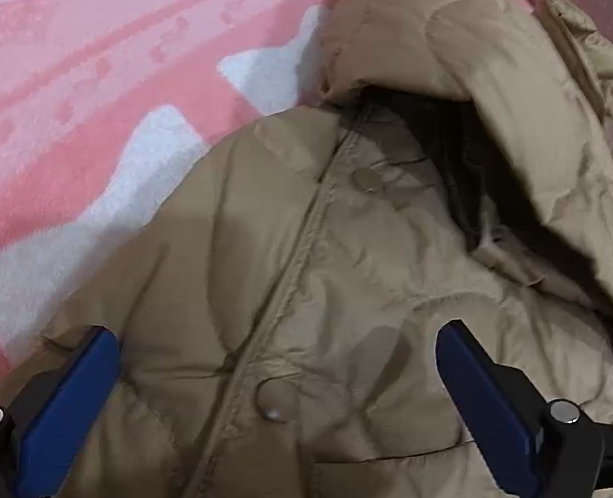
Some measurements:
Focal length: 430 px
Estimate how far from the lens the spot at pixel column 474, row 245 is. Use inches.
The camera is 6 inches from the spot at pixel column 474, row 245.
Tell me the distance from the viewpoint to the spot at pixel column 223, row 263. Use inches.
That's 5 inches.
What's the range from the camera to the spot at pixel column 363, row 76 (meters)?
Depth: 0.15 meters.
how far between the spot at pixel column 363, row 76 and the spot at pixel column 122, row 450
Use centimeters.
My estimate is 15 centimeters.
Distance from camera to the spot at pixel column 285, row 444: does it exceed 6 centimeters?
yes
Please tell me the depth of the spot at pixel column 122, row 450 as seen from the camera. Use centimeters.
Roughly 10 centimeters.
